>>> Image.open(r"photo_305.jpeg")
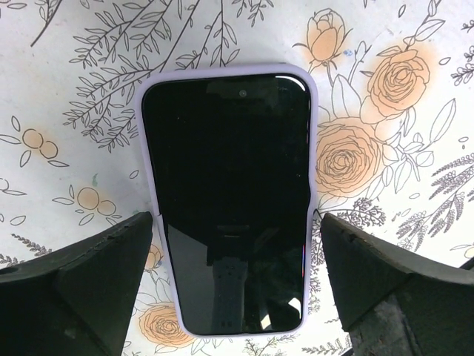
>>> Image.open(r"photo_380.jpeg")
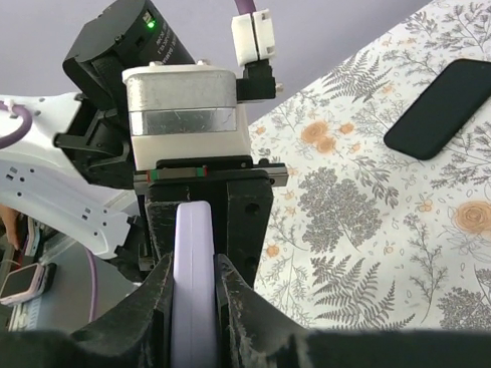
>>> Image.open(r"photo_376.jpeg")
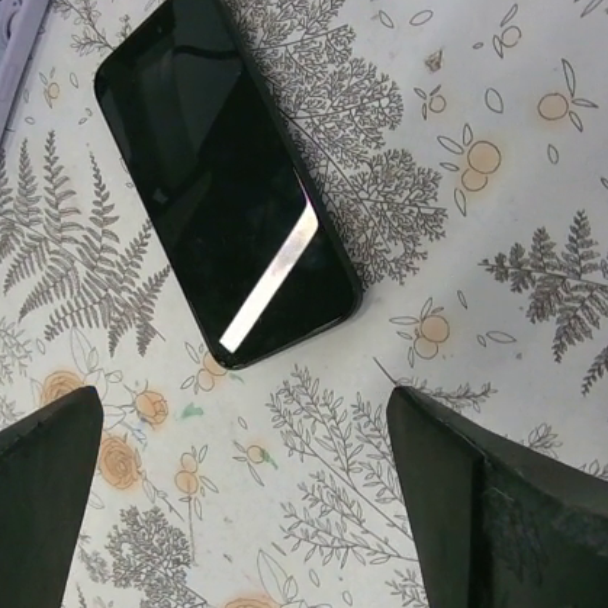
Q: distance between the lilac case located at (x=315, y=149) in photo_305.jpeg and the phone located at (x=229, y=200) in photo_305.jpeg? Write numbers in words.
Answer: two inches
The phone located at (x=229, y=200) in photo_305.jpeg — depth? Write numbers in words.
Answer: five inches
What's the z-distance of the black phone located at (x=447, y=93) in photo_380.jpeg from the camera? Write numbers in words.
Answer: twenty inches
